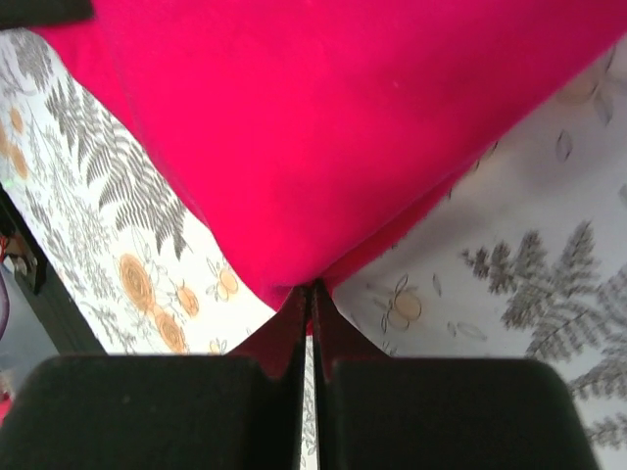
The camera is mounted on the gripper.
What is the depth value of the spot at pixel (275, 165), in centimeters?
It's about 13.7 cm away.
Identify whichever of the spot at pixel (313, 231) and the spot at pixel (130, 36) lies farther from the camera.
Probably the spot at pixel (130, 36).
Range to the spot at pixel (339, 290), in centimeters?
Approximately 15.0 cm.
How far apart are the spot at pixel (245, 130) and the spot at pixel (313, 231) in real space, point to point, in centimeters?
About 4.5 cm apart.
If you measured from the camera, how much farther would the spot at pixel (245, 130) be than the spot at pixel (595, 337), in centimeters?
Around 3.9 cm, I think.
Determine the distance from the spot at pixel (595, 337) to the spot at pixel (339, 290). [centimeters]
About 8.2 cm, straight-line.
